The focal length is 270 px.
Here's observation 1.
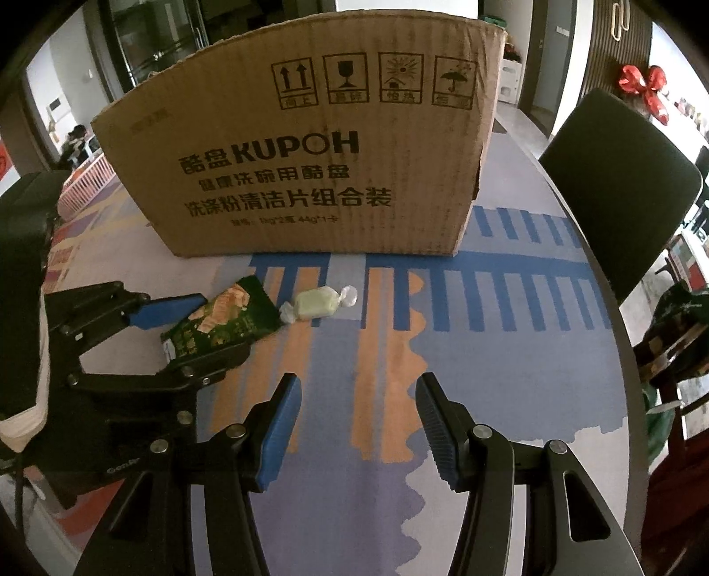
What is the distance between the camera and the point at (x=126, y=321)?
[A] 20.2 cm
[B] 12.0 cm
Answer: B
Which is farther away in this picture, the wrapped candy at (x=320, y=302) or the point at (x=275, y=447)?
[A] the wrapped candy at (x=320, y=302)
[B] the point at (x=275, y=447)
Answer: A
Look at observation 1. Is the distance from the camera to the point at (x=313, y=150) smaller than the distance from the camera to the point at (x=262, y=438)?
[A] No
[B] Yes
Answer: A
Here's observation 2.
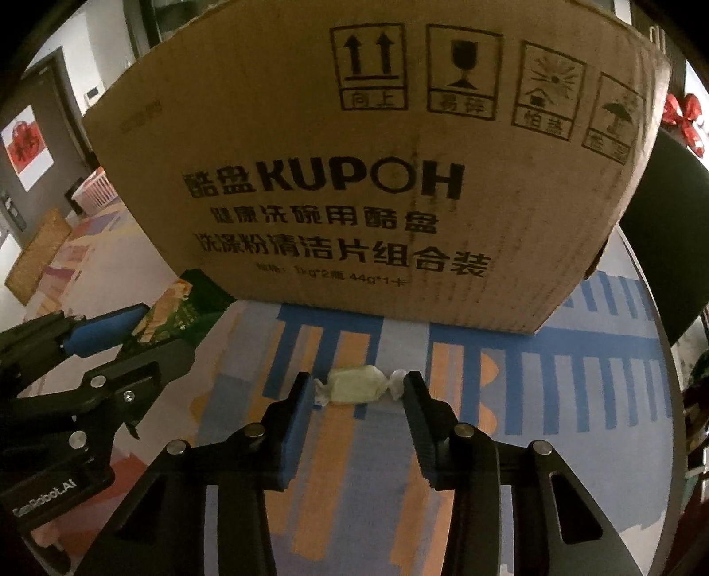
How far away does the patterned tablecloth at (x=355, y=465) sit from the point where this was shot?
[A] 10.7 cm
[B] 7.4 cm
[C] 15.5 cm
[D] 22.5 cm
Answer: A
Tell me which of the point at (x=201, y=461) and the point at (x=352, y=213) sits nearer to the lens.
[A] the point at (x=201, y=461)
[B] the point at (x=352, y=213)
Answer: A
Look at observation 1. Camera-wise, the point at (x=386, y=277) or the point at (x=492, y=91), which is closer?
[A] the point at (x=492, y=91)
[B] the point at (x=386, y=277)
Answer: A
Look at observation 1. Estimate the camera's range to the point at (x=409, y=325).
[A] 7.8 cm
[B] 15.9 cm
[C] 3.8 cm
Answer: B
